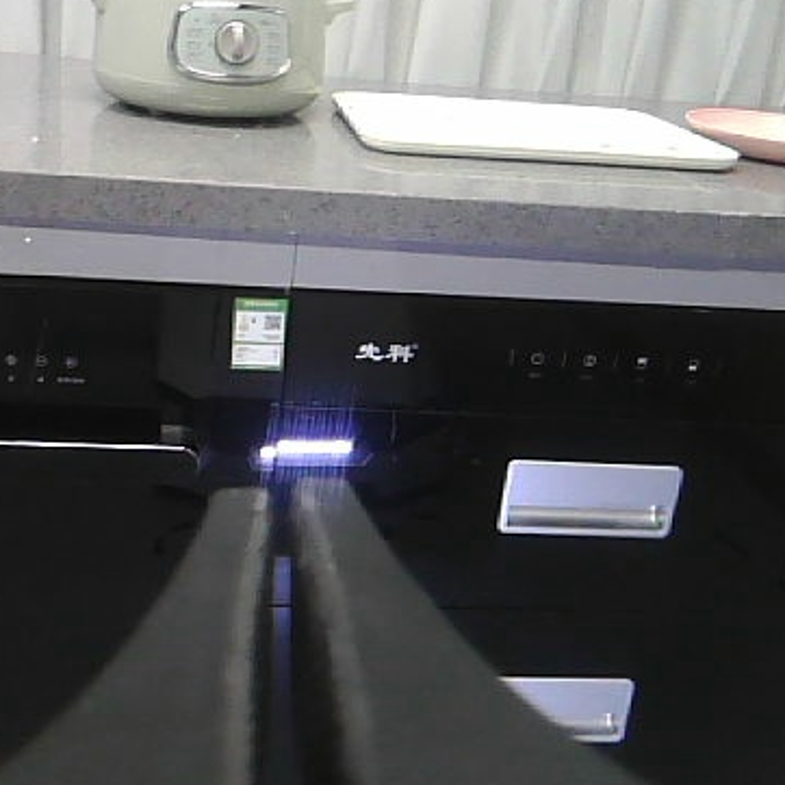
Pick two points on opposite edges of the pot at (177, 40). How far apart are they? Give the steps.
Physical size ≈ 23.1 cm
Endpoints: (97, 35), (324, 50)
Size in pixels = √((324 - 97)² + (50 - 35)²) = 227 px
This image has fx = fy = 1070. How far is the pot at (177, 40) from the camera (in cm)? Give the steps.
Distance from the camera = focal length · physical size / size in pixels = 1070 · 23.1 / 227 = 108.9 cm
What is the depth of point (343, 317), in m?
0.918
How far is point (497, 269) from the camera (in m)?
0.911
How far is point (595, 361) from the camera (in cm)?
95.0
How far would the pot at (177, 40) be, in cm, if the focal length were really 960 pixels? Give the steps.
Distance from the camera = focal length · physical size / size in pixels = 960 · 23.1 / 227 = 97.7 cm
